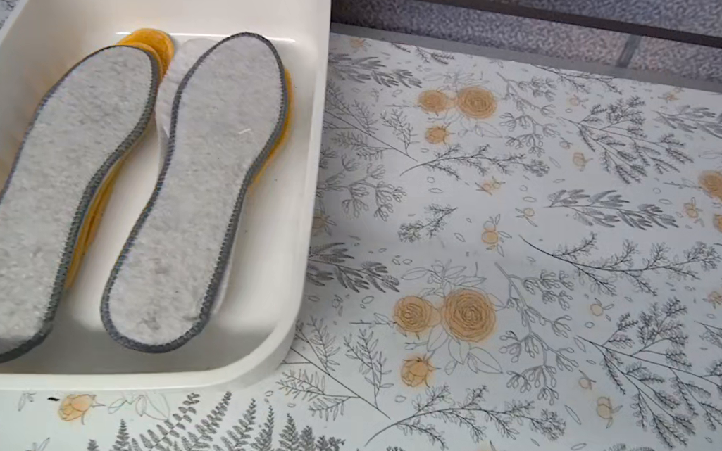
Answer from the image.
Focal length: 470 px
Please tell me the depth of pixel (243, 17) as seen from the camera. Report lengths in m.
0.463 m
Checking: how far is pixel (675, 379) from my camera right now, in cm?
31.3 cm
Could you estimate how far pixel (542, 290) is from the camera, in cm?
34.9 cm
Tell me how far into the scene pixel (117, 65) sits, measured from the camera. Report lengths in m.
0.417 m
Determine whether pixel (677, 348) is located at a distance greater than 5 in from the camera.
yes
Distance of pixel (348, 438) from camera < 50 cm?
yes
